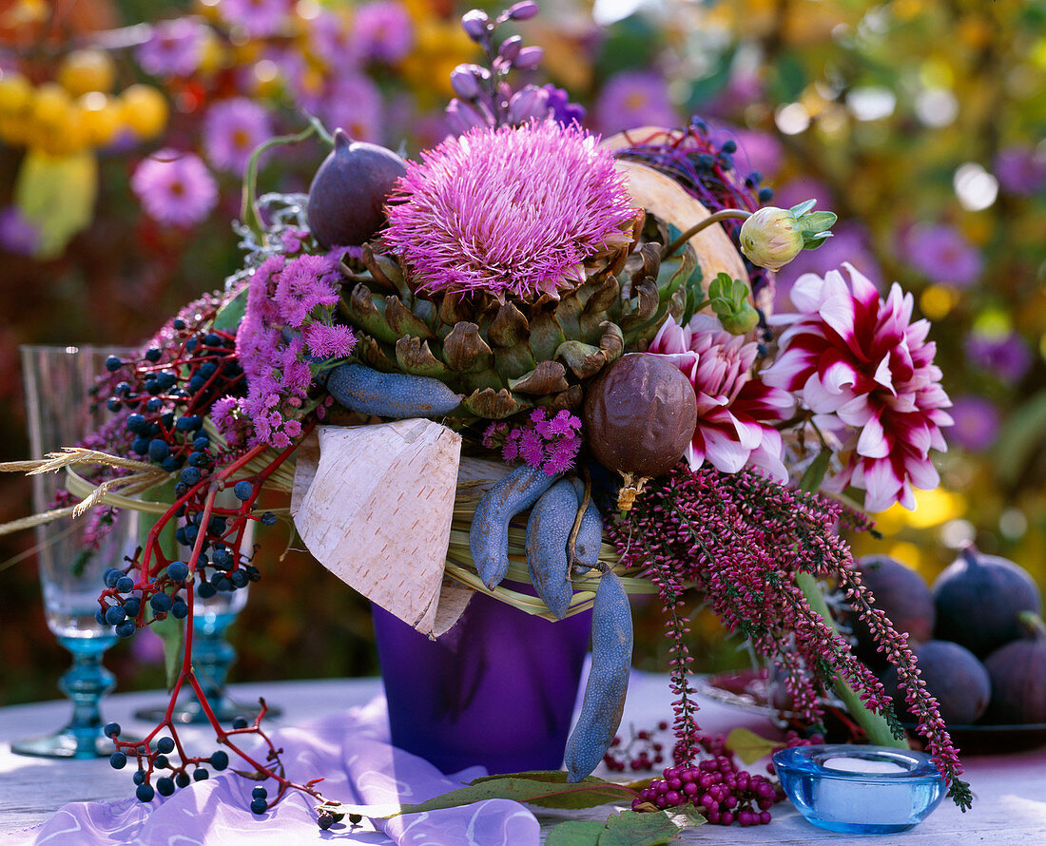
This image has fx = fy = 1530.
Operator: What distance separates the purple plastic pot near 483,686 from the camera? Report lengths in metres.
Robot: roughly 0.694 m
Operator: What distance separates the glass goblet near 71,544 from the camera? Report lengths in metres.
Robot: roughly 0.763 m
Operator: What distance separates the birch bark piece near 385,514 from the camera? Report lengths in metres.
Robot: roughly 0.622 m
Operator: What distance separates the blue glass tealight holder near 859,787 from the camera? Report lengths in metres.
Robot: roughly 0.623 m
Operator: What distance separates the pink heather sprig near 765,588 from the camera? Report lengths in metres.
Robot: roughly 0.640 m
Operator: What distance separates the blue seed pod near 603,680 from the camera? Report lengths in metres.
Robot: roughly 0.615 m
